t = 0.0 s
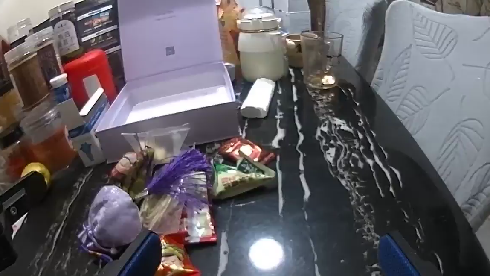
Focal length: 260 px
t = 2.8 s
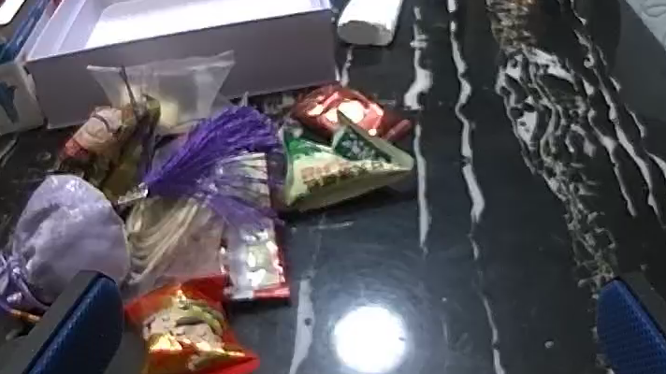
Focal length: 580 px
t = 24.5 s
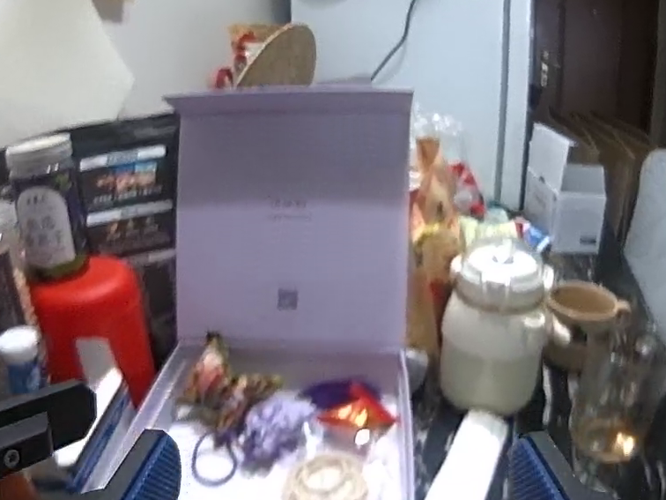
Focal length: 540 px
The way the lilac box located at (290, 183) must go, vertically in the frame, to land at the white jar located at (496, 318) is down.
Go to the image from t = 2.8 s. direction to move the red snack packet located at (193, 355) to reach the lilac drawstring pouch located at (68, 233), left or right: left
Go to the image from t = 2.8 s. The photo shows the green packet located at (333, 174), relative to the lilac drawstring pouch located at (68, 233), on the right.
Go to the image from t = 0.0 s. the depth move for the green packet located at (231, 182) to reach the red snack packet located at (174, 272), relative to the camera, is closer
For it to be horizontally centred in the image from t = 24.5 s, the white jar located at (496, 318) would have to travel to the left.
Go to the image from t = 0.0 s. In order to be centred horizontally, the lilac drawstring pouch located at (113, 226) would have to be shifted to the right.
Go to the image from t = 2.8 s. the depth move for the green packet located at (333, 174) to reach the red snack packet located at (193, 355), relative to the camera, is closer
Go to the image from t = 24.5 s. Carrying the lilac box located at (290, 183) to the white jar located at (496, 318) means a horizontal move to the right in the frame.
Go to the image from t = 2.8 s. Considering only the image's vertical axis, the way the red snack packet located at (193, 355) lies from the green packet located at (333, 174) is down.
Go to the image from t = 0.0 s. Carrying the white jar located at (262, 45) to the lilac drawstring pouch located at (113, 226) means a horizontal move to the left in the frame.
